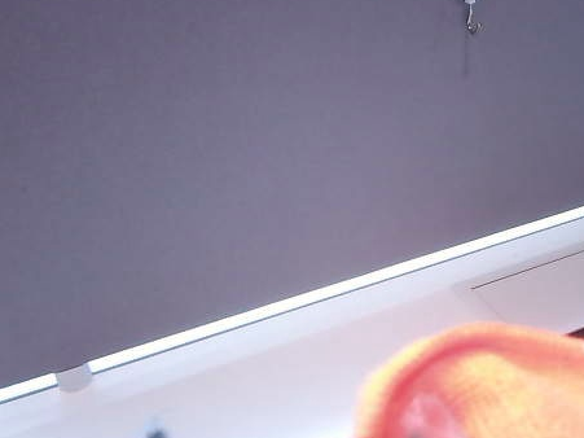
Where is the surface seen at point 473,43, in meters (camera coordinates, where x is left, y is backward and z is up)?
(-0.131, -0.416, 0.127)

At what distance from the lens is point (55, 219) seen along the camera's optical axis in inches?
14.62

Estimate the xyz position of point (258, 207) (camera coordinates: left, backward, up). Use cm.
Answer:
(2.4, -41.9, 0.8)

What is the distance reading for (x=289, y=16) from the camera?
1.180 feet

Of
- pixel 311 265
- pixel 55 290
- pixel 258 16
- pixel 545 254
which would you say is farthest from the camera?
pixel 545 254

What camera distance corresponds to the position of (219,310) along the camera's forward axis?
0.45 metres

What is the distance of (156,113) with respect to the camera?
1.184ft

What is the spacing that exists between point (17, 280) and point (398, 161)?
0.27 metres

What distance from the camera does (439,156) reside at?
456mm

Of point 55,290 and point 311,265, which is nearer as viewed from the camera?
point 55,290

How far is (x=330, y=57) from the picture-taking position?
38.3cm

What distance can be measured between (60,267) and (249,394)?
0.500 ft

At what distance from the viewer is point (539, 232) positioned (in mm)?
552

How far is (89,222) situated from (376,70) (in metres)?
0.21

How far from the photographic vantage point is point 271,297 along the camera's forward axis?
1.527 ft

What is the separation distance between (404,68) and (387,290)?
19.3 cm

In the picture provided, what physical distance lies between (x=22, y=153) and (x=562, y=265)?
43.0 centimetres

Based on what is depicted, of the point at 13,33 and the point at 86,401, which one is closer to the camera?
the point at 13,33

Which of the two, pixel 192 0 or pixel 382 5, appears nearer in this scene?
pixel 192 0

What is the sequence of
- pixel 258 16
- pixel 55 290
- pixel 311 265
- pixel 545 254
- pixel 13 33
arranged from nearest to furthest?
pixel 13 33, pixel 258 16, pixel 55 290, pixel 311 265, pixel 545 254

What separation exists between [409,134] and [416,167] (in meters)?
0.03

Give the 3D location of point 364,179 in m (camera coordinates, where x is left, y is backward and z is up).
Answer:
(-0.055, -0.440, 0.030)

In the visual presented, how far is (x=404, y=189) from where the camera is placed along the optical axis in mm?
460
